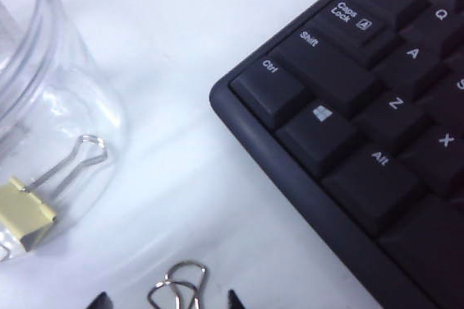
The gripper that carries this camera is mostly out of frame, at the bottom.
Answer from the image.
Query: how far ahead along the gripper direction is the yellow clip located at (19, 209)
Answer in a sentence.
Result: The axial distance from the jaws to the yellow clip located at (19, 209) is 0.048 metres.
Query: what sideways move puts the gripper in line with the yellow clip located at (19, 209)? Answer in a sentence.
Result: The lateral move that lines the hand up with the yellow clip located at (19, 209) is 0.064 metres left.
